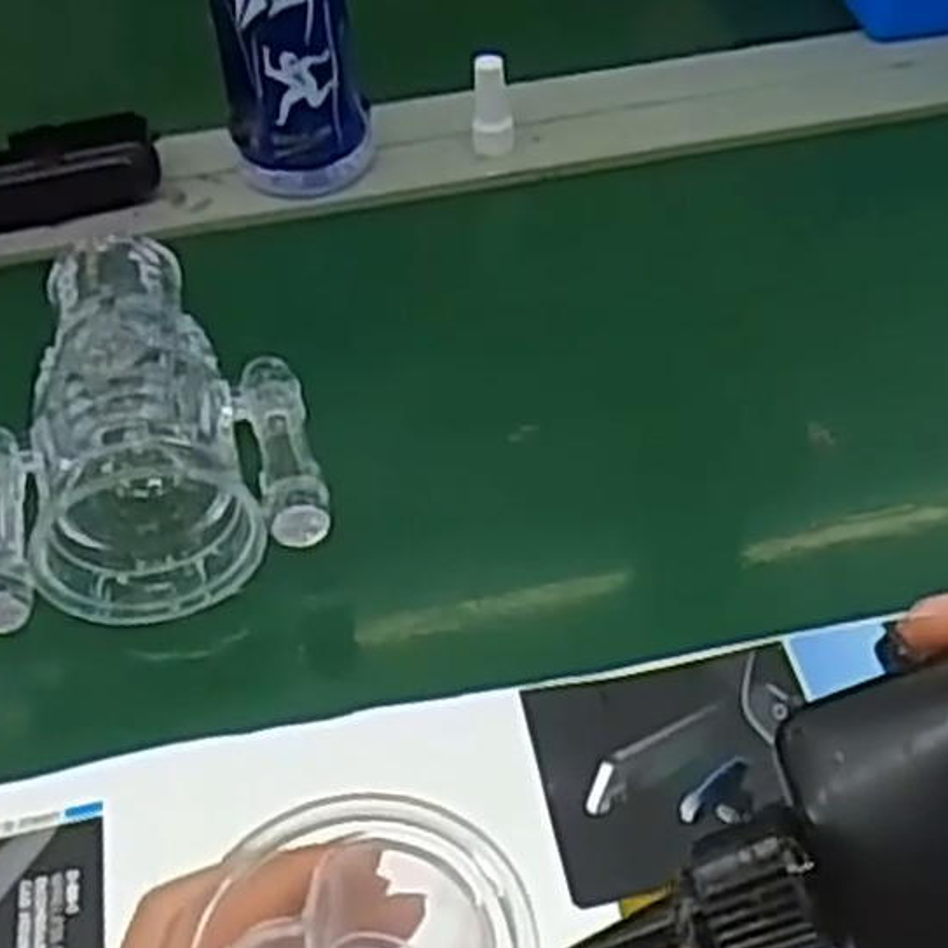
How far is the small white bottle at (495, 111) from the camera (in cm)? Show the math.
Edges: (493, 52), (493, 157)
Real span: about 5.2 cm
Span in the image = 157 - 52 = 105 px
Focal length: about 1340 px
Depth = focal length * real span / span in the image = 1340 * 5.2 / 105 = 66.4 cm
